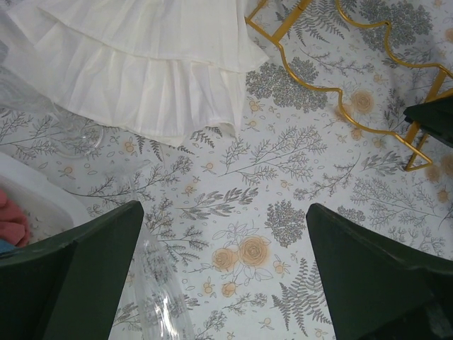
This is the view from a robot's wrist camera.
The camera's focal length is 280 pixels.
Determine the left-right offset of the red cloth at <15, 230> from the fingertips. Answer in cm. Use signs: + is left. 21.2
Which way should I jog the tool to line it up with the white cloth at <154, 69>, left or right? left
Looking at this photo, what's the depth of the red cloth at <15, 230> (cm)? 27.6
How far must the end effector move forward until its tips are level with the white cloth at <154, 69> (cm)? 23.8
